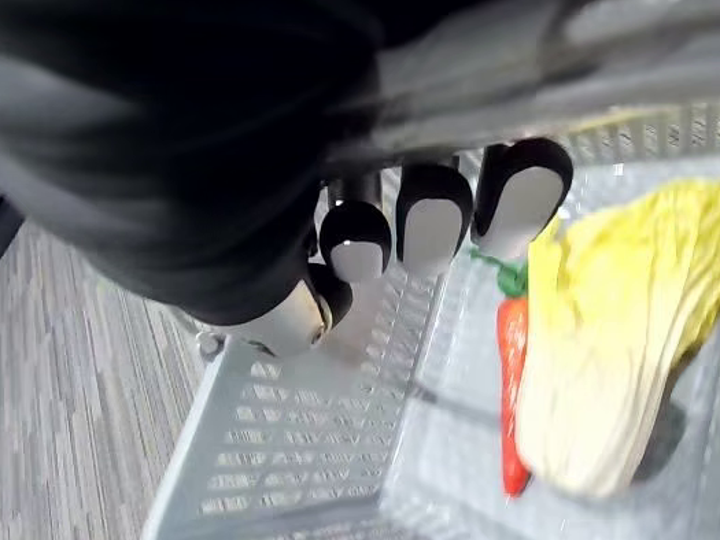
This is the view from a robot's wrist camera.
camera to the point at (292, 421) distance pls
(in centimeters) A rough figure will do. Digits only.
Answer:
28
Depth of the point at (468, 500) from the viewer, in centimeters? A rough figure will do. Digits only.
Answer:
29
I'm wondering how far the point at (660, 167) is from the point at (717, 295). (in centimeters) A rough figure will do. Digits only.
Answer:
10
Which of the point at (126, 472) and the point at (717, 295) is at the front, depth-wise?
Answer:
point at (717, 295)
